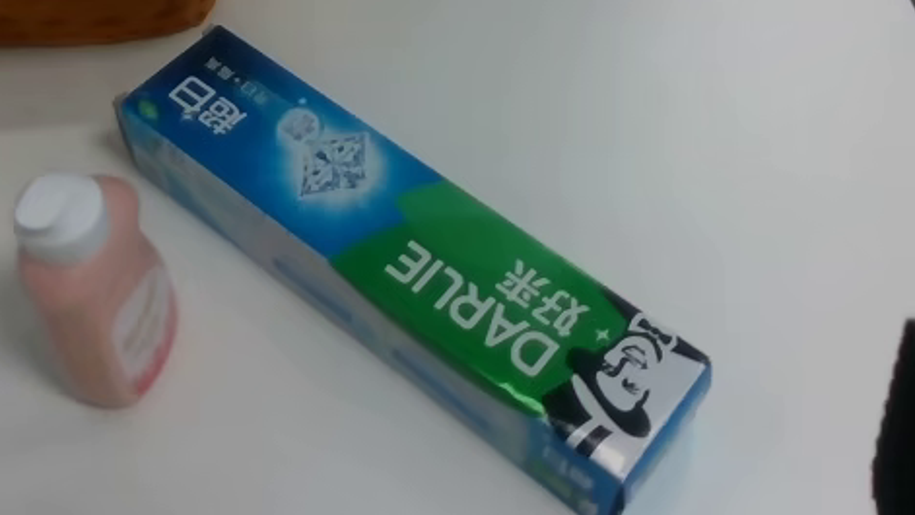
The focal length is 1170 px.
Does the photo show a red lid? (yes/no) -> no
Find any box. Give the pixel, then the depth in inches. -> <418, 273>, 16.2 inches
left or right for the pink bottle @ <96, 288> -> left
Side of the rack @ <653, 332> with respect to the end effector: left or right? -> This photo doesn't show any rack.
